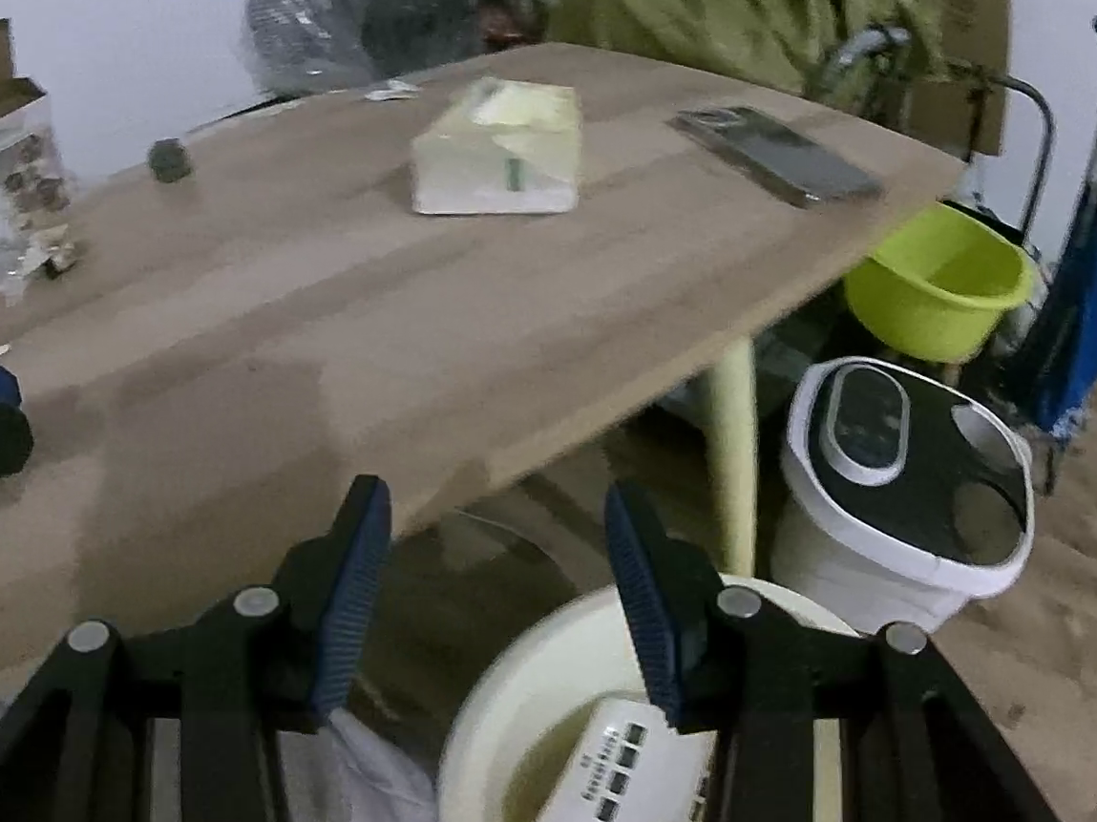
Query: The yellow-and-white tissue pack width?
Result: 0.100 m
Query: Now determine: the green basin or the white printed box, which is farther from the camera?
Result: the green basin
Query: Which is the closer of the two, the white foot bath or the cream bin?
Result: the cream bin
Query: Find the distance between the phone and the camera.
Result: 0.366 m
